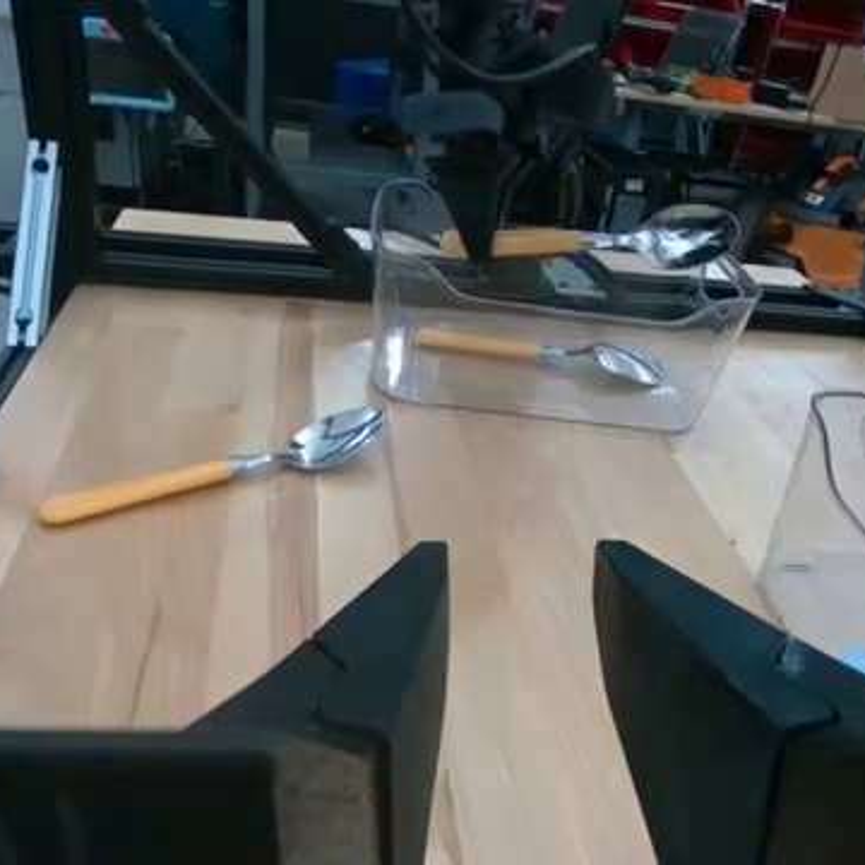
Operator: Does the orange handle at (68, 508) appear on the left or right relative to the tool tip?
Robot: left
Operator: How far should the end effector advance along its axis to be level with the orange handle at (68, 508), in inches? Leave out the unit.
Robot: 9.6
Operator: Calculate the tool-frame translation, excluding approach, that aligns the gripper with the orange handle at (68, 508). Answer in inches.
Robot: left by 7.8 and down by 4.4
